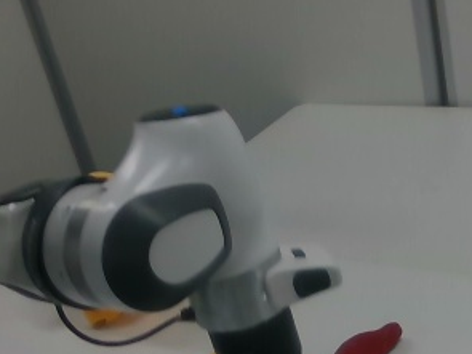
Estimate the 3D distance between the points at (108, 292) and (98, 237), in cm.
4.0
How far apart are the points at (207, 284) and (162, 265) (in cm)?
8.8
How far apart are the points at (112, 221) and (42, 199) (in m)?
0.097
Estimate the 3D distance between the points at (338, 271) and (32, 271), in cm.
24.5
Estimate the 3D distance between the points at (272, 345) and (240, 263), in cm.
8.2
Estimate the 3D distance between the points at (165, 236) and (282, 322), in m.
0.161
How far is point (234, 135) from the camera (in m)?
0.764
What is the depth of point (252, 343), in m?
0.816
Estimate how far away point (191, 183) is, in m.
0.731
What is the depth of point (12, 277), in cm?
75.4
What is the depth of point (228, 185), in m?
0.756
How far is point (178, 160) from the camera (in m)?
0.728
